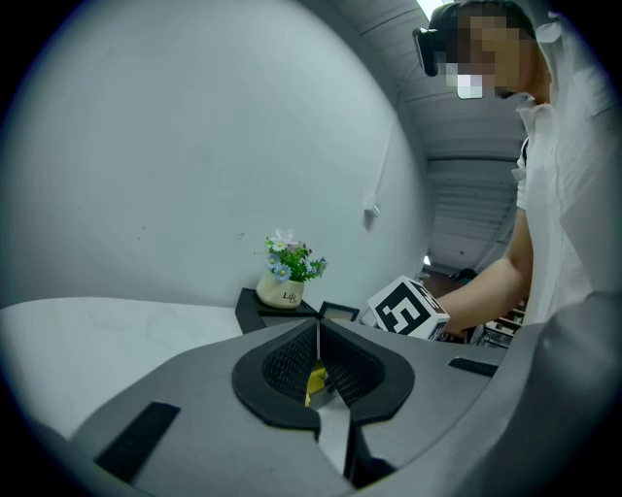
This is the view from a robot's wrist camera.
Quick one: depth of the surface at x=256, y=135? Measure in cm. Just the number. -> 33.9
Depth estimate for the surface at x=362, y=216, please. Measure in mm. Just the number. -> 703
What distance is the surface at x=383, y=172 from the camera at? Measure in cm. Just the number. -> 74.8
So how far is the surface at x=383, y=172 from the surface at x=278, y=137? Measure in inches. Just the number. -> 25.2
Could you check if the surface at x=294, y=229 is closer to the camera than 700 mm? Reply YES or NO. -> YES
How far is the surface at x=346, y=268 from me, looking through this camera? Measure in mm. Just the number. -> 703
